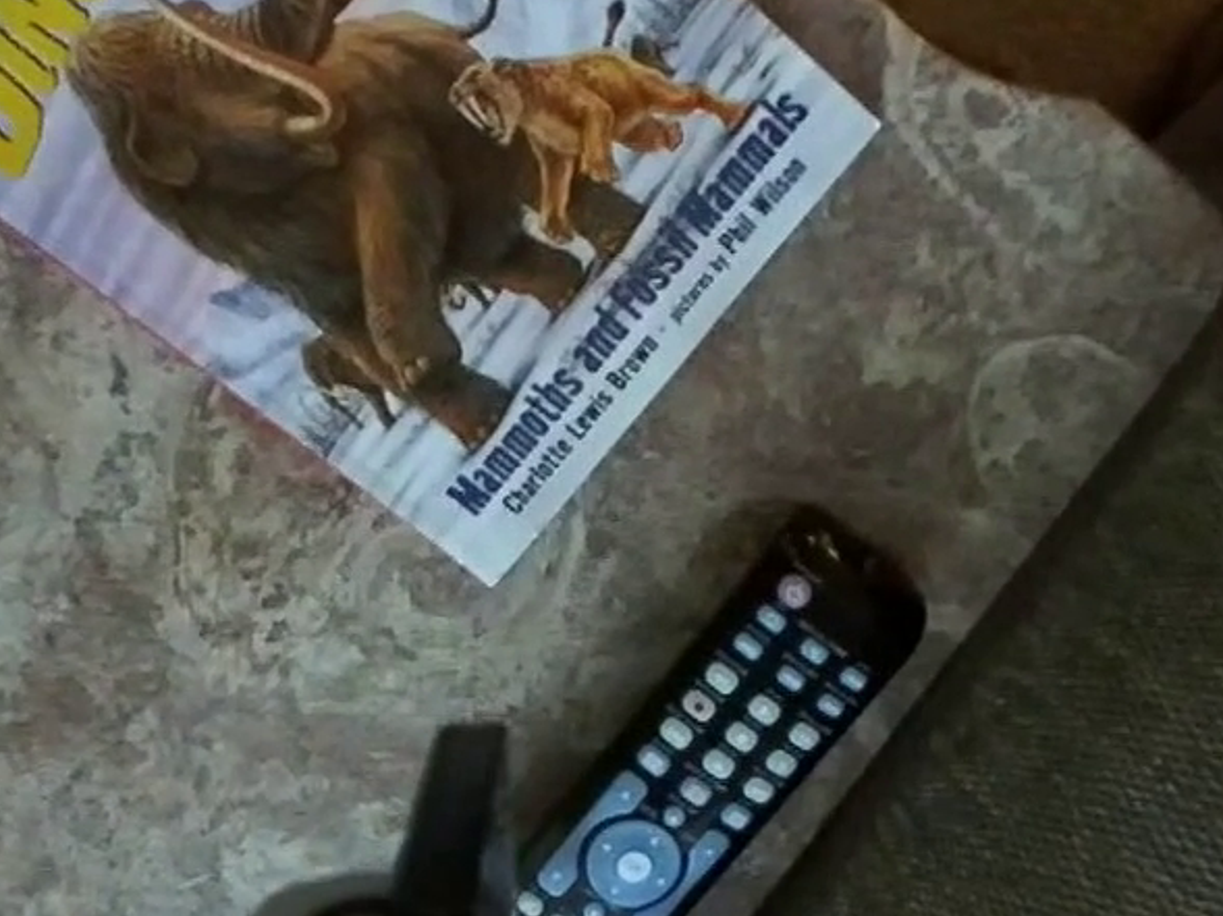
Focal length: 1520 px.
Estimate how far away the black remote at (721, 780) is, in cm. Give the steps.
Physical size ≈ 4.6 cm
Edges: (639, 715), (769, 818)
Size in pixels = √((769 − 639)² + (818 − 715)²) = 166 px
Depth = focal length × physical size ÷ size in pixels = 1520 × 4.6 ÷ 166 = 42.1 cm
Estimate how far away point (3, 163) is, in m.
0.36
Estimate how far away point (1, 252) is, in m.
0.37
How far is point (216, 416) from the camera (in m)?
0.39
